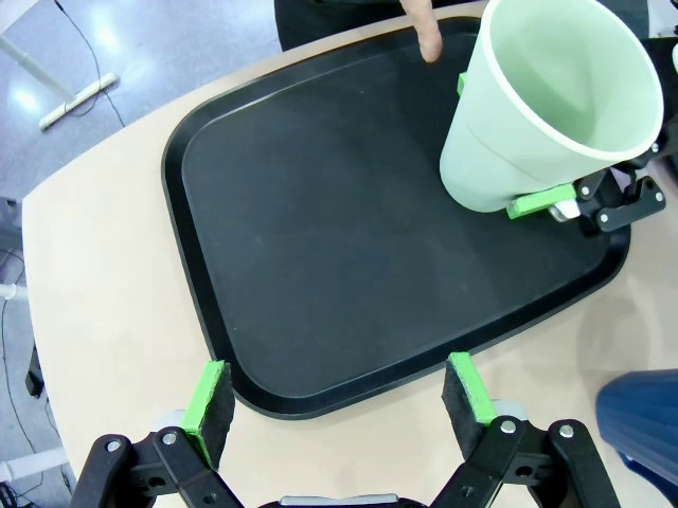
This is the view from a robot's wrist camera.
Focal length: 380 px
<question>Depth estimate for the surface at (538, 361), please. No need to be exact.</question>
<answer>0.25m</answer>
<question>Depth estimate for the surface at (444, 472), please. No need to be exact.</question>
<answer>0.24m</answer>
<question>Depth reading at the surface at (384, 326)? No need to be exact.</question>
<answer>0.26m</answer>
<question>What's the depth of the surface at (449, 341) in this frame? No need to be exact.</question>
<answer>0.25m</answer>
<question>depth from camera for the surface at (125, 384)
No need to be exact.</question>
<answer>0.27m</answer>
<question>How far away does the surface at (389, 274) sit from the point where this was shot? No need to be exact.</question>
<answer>0.27m</answer>
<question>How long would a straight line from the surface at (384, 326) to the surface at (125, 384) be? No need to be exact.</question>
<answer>0.22m</answer>
